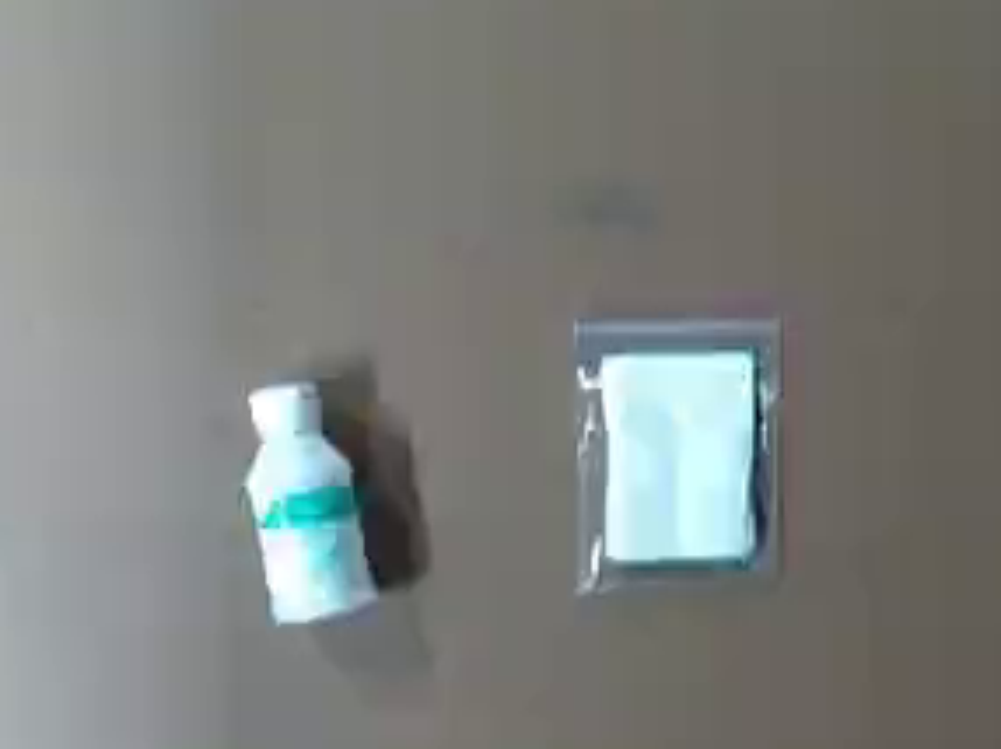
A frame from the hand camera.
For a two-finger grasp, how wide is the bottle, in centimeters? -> 4.3
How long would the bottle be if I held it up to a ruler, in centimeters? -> 10.0
